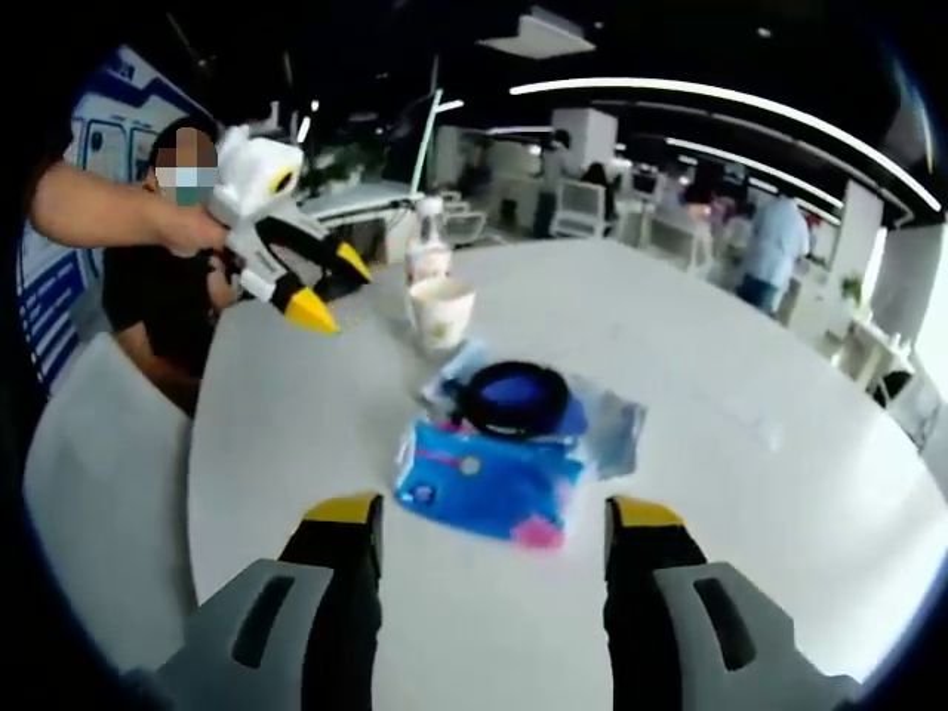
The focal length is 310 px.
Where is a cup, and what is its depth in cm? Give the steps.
Position in the image: (442, 317)
Edge pixels: (414, 317), (471, 308)
Size in pixels = sqrt((471 - 414)^2 + (317 - 308)^2) = 58 px
True size: about 6.4 cm
Depth = focal length * true size / size in pixels = 310 * 6.4 / 58 = 34.2 cm
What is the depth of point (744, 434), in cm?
28.0
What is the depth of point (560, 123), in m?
3.216
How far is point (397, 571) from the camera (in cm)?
17.2
